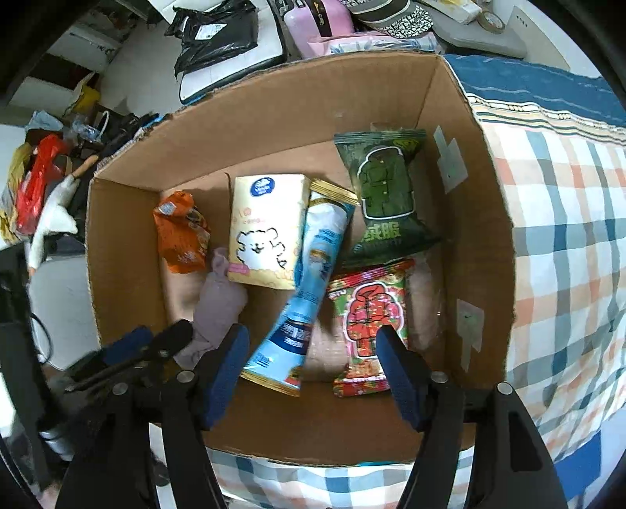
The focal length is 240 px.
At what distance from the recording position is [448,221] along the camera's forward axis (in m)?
0.17

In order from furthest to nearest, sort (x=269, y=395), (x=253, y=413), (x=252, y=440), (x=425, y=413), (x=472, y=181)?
(x=269, y=395), (x=253, y=413), (x=252, y=440), (x=472, y=181), (x=425, y=413)

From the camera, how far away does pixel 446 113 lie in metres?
0.12

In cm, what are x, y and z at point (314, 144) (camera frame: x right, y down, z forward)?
(0.4, -11.9, 21.6)

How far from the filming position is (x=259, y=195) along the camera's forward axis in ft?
0.61

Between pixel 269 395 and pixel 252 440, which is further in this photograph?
pixel 269 395

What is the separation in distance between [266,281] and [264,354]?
0.06 metres

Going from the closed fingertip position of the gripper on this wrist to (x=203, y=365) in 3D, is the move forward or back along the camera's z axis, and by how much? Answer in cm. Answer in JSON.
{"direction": "back", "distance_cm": 4.9}

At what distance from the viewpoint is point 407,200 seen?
15.1 cm

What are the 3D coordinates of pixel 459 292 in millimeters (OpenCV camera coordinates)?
(115, 21, 161)

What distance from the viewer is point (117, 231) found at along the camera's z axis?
0.21 meters

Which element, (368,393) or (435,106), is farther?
(368,393)

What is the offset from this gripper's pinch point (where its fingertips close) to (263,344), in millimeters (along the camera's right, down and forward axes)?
(-35, 19, 32)

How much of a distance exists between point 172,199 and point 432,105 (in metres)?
0.24

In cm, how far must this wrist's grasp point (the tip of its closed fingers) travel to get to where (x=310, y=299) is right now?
4.3

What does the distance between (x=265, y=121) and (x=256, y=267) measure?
12.2cm

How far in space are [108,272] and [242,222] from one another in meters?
0.17

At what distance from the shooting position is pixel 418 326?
7.86 inches

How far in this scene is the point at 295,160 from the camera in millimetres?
222

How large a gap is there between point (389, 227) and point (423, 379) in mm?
106

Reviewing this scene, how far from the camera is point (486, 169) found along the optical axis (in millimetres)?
98

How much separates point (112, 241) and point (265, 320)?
0.643 ft

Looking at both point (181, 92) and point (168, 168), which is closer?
point (168, 168)

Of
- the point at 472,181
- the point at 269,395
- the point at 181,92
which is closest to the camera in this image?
the point at 472,181

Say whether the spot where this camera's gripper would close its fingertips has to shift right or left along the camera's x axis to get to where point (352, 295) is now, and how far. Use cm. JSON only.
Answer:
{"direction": "right", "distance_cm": 3.1}

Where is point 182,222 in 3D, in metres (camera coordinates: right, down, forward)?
(-0.124, -0.042, 0.207)

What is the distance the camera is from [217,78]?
1.976 feet
